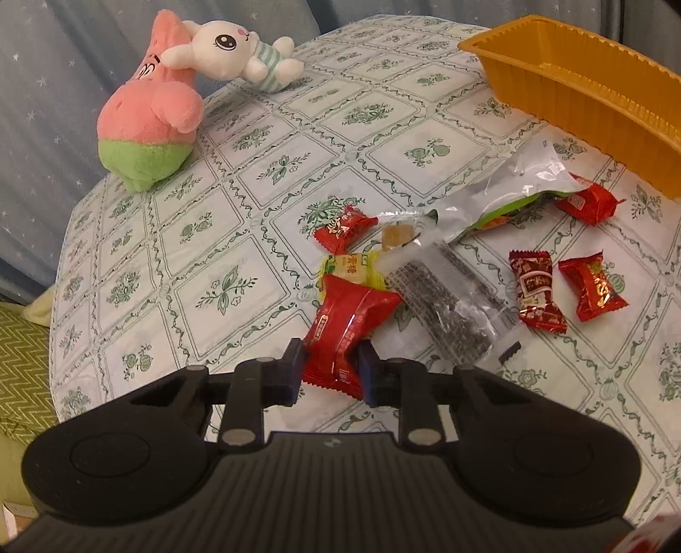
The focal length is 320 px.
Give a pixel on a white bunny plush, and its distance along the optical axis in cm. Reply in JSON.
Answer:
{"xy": [234, 51], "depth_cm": 31.9}

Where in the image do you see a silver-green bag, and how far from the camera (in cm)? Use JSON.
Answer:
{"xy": [519, 191], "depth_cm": 17.0}

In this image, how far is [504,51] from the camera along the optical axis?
0.247 metres

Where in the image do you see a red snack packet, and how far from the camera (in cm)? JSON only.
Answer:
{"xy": [353, 314], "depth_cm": 15.3}

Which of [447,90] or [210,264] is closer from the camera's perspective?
[210,264]

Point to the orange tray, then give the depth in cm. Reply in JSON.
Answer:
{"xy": [574, 85], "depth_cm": 16.0}

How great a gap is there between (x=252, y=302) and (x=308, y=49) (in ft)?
1.716

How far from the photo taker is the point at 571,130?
21.1 centimetres

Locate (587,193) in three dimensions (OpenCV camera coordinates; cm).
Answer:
(16.7, -4.9, 15.3)

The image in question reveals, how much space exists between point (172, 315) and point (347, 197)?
0.566 feet

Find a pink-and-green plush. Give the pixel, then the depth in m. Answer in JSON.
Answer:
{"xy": [149, 123], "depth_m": 0.284}

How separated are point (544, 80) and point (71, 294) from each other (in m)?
0.564

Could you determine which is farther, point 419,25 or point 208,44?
point 419,25

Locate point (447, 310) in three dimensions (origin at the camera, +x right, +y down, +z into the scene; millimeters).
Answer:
(59, 21, 155)

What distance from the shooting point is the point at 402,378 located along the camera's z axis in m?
0.090

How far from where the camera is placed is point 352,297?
0.160 metres

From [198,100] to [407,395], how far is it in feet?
1.104

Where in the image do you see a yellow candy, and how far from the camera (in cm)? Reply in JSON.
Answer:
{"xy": [349, 267], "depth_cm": 20.1}

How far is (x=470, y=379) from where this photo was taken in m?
0.083

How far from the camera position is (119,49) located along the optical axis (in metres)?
0.458

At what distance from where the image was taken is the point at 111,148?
0.294 meters

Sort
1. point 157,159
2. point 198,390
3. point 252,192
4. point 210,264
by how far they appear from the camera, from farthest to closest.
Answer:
point 157,159 → point 252,192 → point 210,264 → point 198,390

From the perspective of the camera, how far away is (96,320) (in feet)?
0.864
